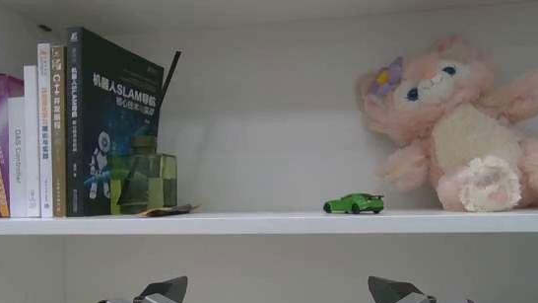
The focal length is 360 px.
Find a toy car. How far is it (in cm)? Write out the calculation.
Location: (354, 203)
Endpoints: (324, 203), (383, 203)
Apparent span = 383 - 324 = 59 px
Actual span ≈ 7.6 cm
Depth = focal length * actual span / apparent span = 360 * 7.6 / 59 = 46.4 cm
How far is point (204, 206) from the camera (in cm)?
67.7
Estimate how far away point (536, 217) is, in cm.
37.7
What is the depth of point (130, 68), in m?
0.603
